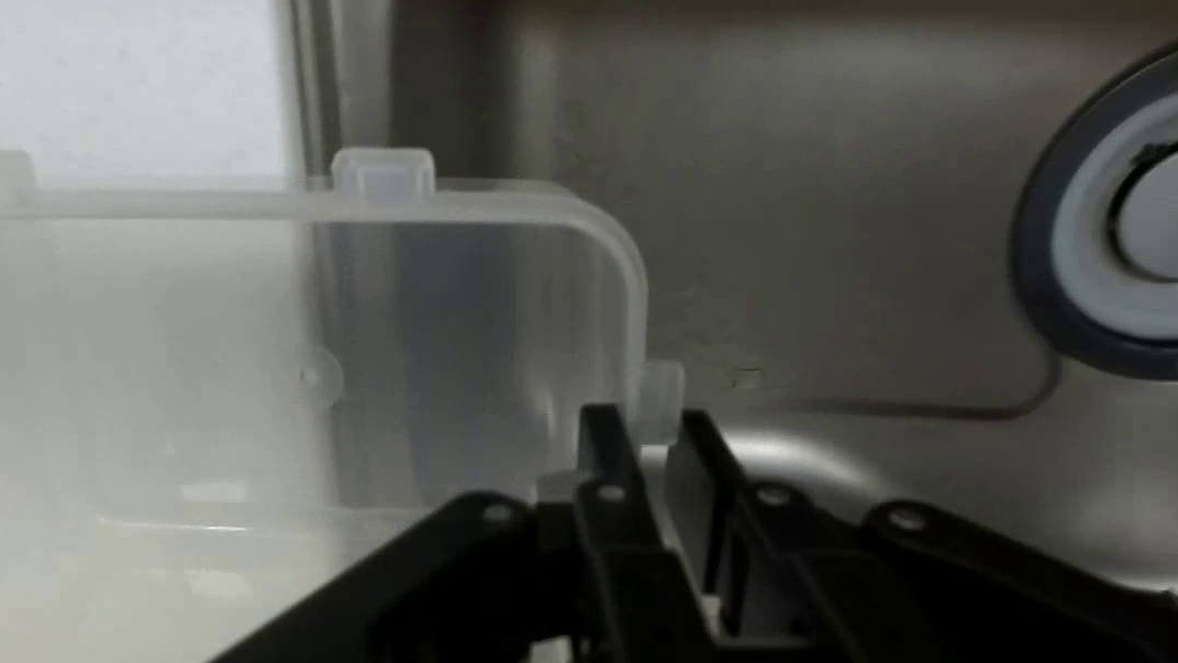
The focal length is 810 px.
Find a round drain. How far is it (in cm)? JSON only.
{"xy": [1108, 231], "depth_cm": 45.4}
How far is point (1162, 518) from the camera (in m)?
0.499
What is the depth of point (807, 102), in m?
0.424
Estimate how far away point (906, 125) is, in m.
0.422
